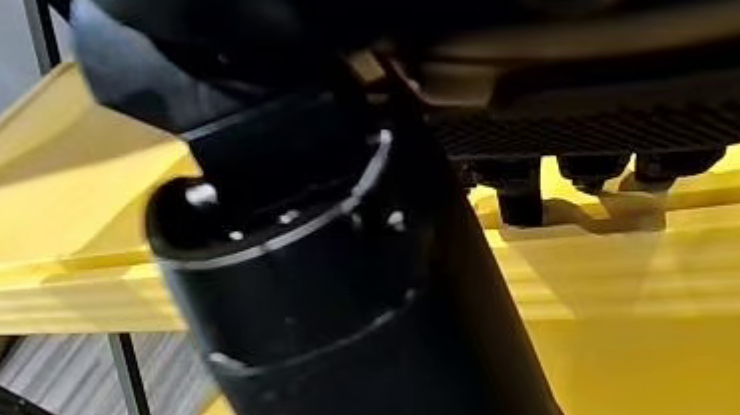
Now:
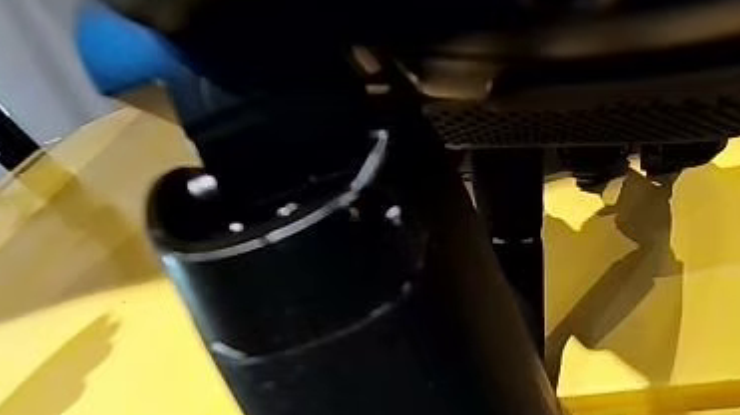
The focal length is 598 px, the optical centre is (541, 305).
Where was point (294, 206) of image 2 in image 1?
on the gripper
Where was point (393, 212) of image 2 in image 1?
on the gripper
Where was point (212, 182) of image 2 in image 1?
on the gripper
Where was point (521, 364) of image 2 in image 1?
on the gripper
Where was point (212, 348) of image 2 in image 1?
on the gripper
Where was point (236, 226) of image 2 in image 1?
on the gripper
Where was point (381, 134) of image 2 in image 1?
on the gripper
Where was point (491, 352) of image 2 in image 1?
on the gripper
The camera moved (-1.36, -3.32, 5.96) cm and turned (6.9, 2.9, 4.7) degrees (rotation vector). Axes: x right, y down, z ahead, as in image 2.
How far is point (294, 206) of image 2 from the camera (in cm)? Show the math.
In image 1: it moves with the camera, so can't triangulate
Depth ≈ 5.9 cm
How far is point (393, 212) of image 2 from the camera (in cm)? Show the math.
In image 1: it moves with the camera, so can't triangulate
Depth ≈ 5.9 cm
